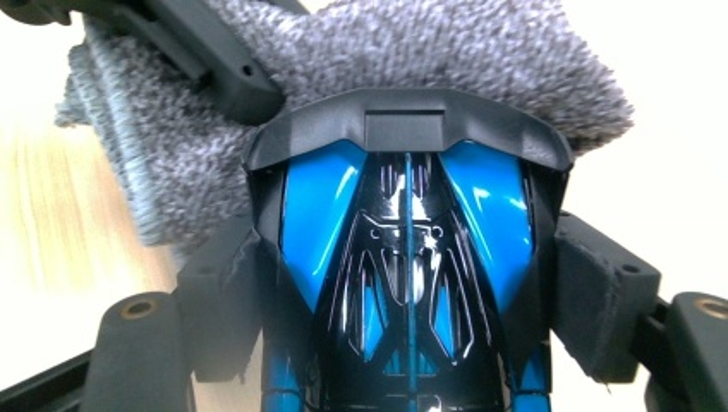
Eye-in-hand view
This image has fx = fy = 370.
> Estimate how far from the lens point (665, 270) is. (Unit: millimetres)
It's about 168 mm away.
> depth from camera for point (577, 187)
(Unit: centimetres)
Looks like 19.3 cm.
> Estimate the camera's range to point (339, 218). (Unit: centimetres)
Somewhere near 7.7 cm.
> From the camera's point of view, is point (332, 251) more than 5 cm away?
yes
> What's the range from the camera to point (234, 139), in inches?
4.1 in or so.
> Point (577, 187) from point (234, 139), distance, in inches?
I'd say 6.8 in.
